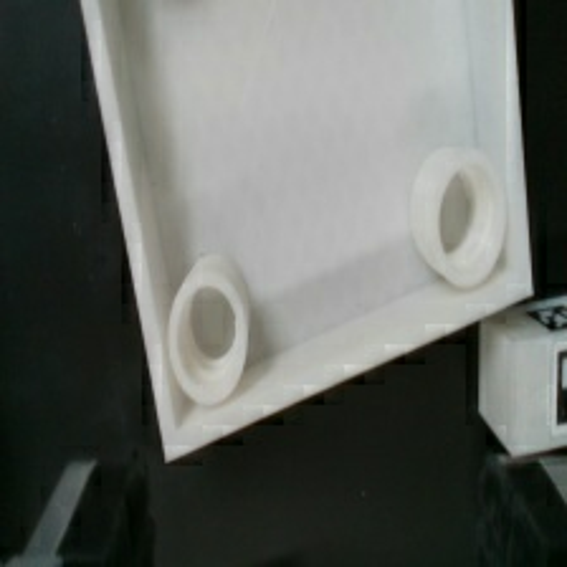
### Checking: how far is point (67, 398) from my camera right now in millimetres? Number only.
197

### From this vantage point, how far off is point (145, 456) in millimetres? Number only.
203

### how far is point (36, 370) from point (459, 444) in real life
Measure in millimetres. Number only.
216

### Find the real distance, not the image one, between point (67, 398) and point (145, 456). Measure in millimetres. Number only.
41

### Please compute the straight-line distance between point (383, 193) and point (84, 423). Measure in millimetres. Number only.
161

